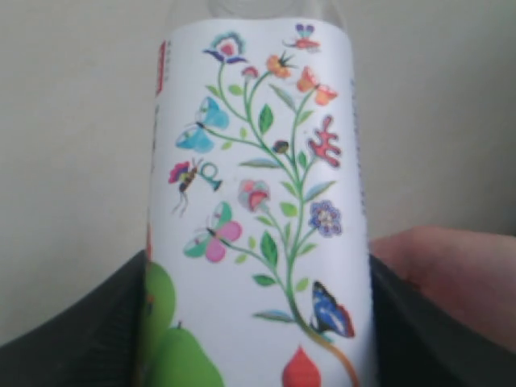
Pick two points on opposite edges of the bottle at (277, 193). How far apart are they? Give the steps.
Actual span ≈ 5.3 cm
Opposite edges: (150, 193), (362, 193)
Span in the image = 362 - 150 = 212 px
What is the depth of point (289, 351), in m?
0.081
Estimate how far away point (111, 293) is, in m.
0.089
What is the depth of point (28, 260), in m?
0.263
